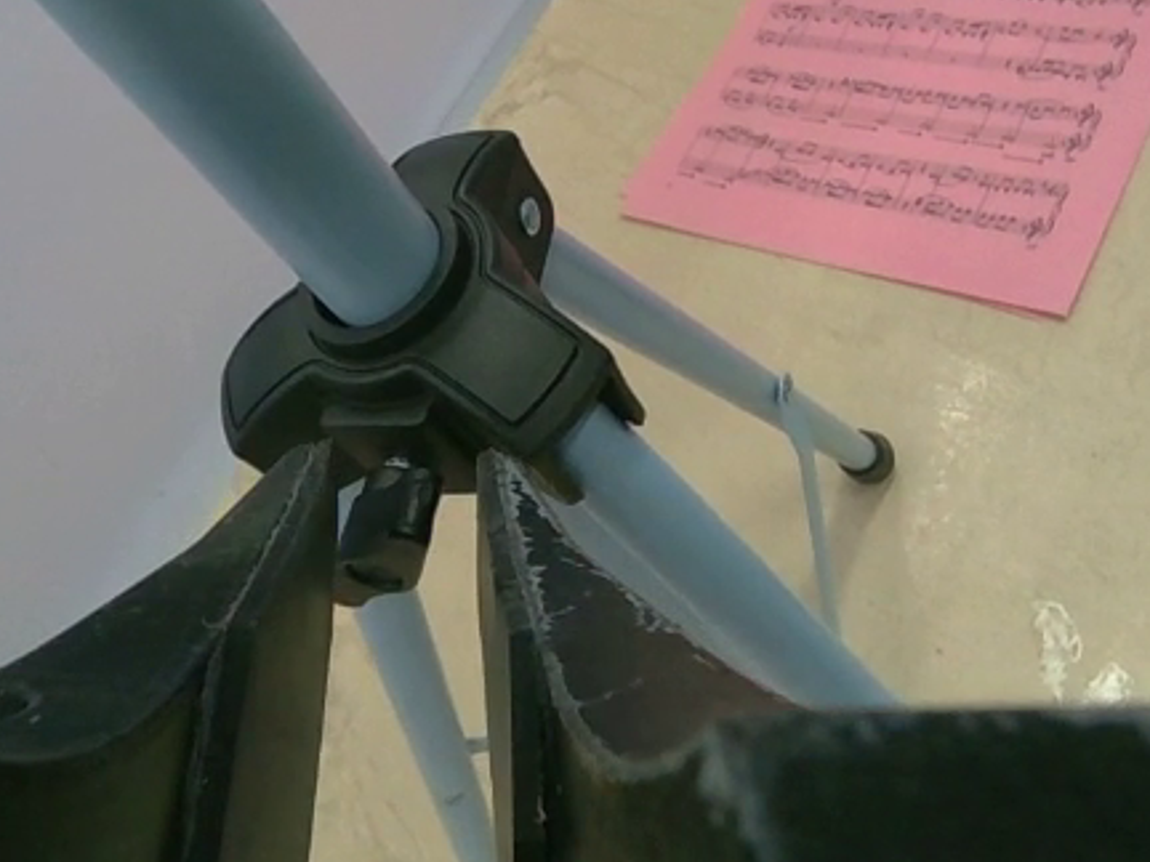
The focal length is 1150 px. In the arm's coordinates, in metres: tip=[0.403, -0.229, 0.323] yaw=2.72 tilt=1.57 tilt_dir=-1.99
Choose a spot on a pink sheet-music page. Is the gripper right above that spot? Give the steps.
Pink sheet-music page: pixel (914, 123)
Where the gripper would land: (403, 482)
Offset right in the image ≈ 0.095 m
Offset up in the image ≈ 0.326 m
Image right, in the arm's axes = (cos(yaw), sin(yaw)) = (cos(2.72), sin(2.72)) = (-0.912, 0.409)
Image up, in the arm's axes = (-sin(yaw), cos(yaw)) = (-0.409, -0.912)
Move = offset right × image right + offset up × image up = 0.095 × (-0.912, 0.409) + 0.326 × (-0.409, -0.912) = (-0.220, -0.258) m
Goal = tip + move = (0.403, -0.229) + (-0.220, -0.258) = (0.183, -0.487) m
Distance to move = √((-0.220)² + (-0.258)²) = 0.339 m
Lined up (within 0.02 m)? 0.339 ≥ 0.02, so no
